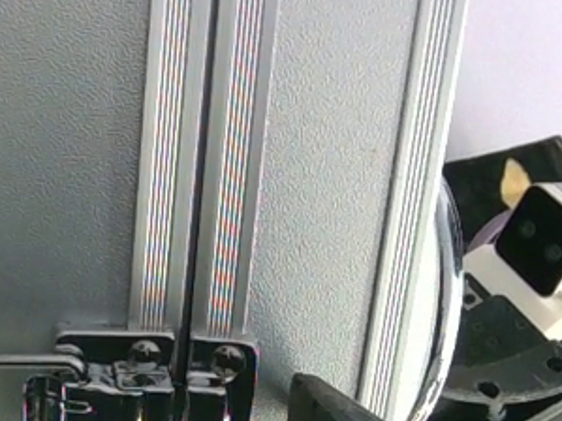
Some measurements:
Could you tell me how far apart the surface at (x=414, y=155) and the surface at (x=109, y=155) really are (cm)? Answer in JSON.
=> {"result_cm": 5.0}
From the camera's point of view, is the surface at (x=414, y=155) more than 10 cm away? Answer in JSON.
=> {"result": true}
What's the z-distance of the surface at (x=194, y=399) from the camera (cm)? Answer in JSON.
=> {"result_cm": 13.7}
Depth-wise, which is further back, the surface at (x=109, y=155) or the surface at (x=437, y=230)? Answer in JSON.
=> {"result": "surface at (x=437, y=230)"}
